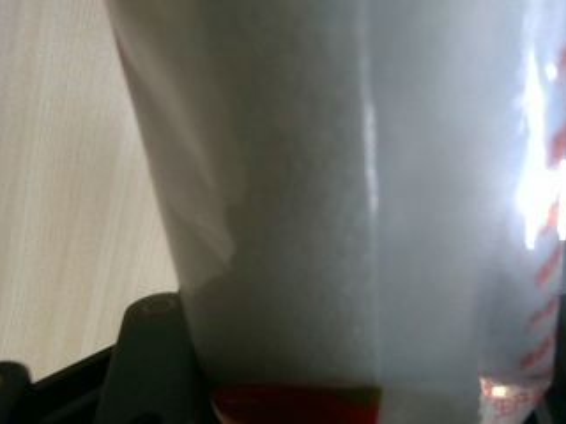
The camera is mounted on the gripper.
Relative to the camera, the bag located at (356,193) sits at a depth of 0.053m.
The camera is separated from the point at (38,299) by 0.193m.
The distance from the camera to the point at (130,186) is 0.233m.
